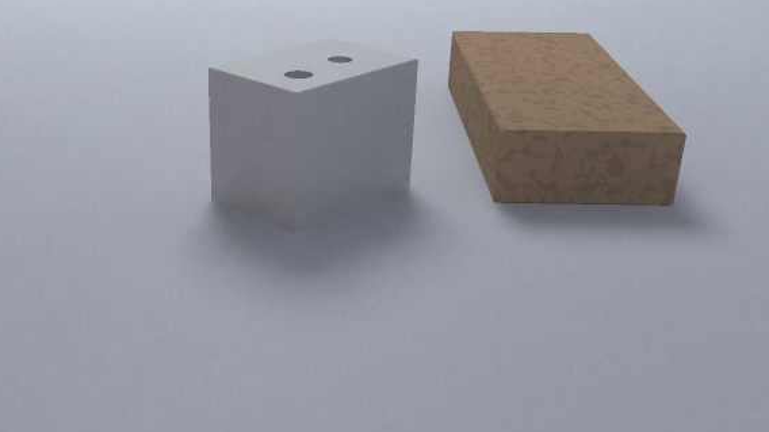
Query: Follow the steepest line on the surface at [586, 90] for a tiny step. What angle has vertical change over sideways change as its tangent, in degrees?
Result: 0°
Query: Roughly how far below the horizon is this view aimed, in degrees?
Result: 23°
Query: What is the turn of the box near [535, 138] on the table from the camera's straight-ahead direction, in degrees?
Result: 5°
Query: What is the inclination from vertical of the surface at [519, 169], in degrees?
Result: 0°
